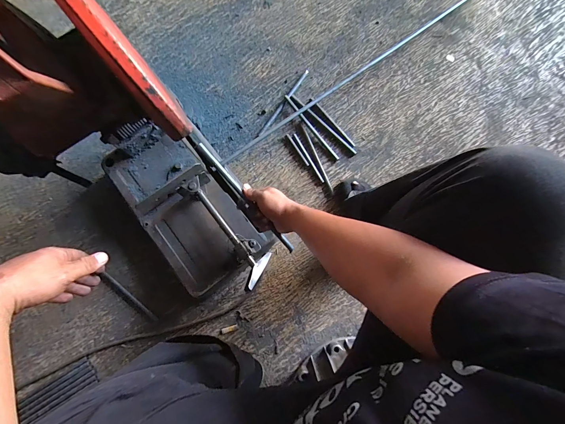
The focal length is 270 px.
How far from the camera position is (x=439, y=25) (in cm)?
81.9

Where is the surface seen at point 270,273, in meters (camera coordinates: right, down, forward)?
(-0.031, 0.160, 0.697)

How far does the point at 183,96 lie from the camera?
0.79 meters

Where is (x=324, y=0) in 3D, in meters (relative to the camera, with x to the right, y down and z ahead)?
(0.135, -0.680, 0.858)

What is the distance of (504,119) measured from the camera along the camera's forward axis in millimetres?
767

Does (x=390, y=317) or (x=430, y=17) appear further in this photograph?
(x=430, y=17)

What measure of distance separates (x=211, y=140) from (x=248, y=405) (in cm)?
63.5

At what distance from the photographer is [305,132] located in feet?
2.49

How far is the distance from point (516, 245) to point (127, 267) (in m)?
0.79

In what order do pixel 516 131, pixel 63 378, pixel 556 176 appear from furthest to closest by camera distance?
pixel 516 131 → pixel 63 378 → pixel 556 176

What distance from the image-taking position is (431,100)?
30.71 inches

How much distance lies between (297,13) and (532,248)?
0.90m

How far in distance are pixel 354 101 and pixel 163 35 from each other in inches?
25.00

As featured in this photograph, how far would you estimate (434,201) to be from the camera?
364 millimetres

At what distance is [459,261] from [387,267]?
0.07 metres

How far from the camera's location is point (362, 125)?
0.77 metres

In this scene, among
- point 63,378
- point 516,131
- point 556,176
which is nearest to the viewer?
point 556,176

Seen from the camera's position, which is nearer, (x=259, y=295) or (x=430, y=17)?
(x=259, y=295)

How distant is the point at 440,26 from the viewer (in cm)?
81.9

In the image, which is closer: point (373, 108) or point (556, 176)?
point (556, 176)

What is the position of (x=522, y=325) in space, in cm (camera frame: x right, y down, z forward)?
(15.0, 7.1, 16.7)

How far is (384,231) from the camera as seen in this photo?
0.33 metres

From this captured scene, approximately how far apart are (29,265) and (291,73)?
0.77 meters
